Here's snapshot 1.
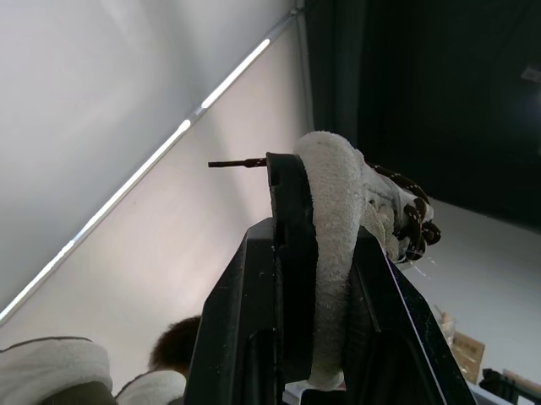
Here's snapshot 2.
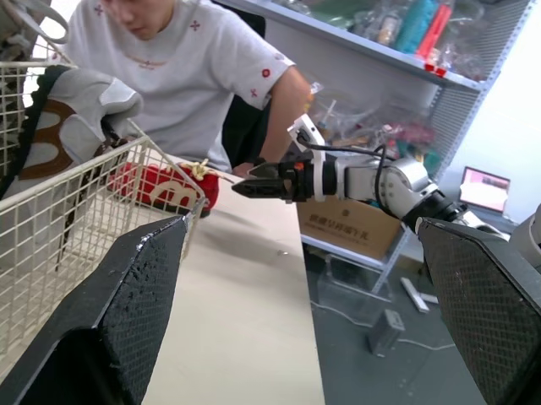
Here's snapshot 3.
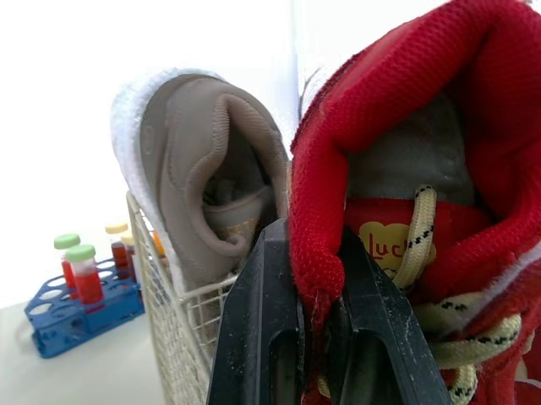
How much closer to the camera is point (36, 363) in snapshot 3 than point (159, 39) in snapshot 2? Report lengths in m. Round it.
0.45
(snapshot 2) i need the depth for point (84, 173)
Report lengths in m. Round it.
0.23
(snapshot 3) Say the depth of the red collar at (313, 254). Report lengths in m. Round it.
0.06
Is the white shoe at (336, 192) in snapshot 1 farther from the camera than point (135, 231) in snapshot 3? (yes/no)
no
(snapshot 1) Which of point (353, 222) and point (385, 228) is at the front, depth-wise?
point (353, 222)
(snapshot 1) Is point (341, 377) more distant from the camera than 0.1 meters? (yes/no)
no
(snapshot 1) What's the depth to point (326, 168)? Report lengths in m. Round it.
0.08
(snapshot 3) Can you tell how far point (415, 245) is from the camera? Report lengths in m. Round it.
0.08
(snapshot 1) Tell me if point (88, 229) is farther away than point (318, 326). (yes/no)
yes
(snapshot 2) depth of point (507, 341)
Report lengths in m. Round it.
0.06
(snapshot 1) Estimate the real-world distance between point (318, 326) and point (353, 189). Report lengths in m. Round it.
0.03
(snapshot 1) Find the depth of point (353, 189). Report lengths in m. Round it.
0.08
